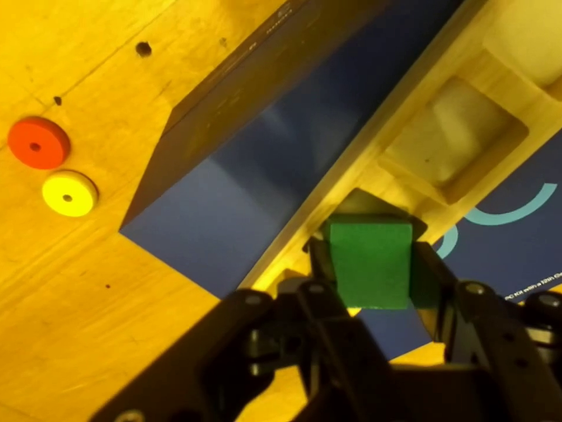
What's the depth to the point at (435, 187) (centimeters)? 16.4 cm
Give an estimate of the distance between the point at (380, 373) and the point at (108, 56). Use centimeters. 25.6 cm
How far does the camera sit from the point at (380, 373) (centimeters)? 8.4 cm
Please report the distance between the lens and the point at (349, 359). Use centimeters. 8.9 cm
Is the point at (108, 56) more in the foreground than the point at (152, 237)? No
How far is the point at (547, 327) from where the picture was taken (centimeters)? 11.3 cm
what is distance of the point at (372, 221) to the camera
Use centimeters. 16.2 cm
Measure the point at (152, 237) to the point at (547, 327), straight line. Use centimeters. 15.5 cm
